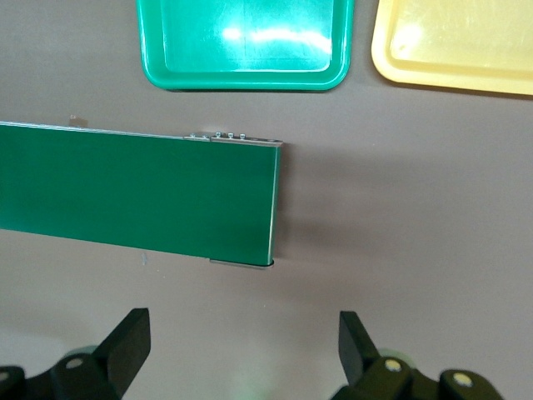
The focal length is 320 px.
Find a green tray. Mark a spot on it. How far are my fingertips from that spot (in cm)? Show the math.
Where the fingertips would meet: pixel (247, 318), depth ~ 16.4 cm
Green tray: pixel (269, 45), depth ~ 39.1 cm
Ahead = object depth - fingertip depth = 39.1 - 16.4 = 22.7 cm
Right of the fingertips ~ 1.2 cm
Down from the fingertips ~ -25.0 cm
Distance = sqrt(ahead**2 + right**2 + down**2) = sqrt(22.7**2 + 1.2**2 + (-25.0)**2) = 33.8 cm
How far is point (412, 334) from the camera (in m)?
0.482
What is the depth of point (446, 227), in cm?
42.4
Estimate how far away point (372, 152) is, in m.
0.411
